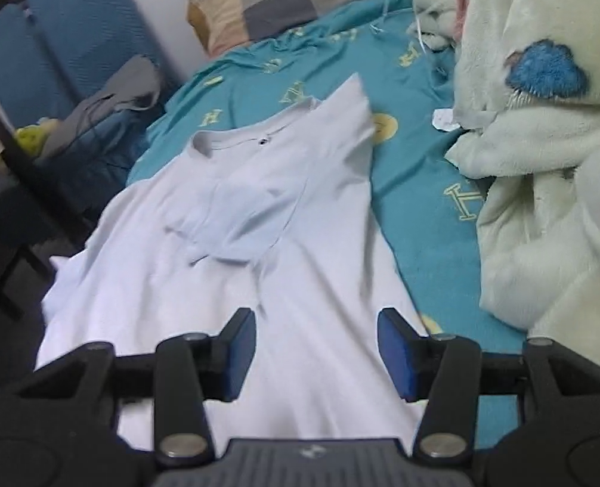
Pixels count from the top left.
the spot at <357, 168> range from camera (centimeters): 46.7
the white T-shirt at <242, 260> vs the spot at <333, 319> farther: white T-shirt at <242, 260>
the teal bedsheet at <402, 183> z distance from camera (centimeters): 45.1
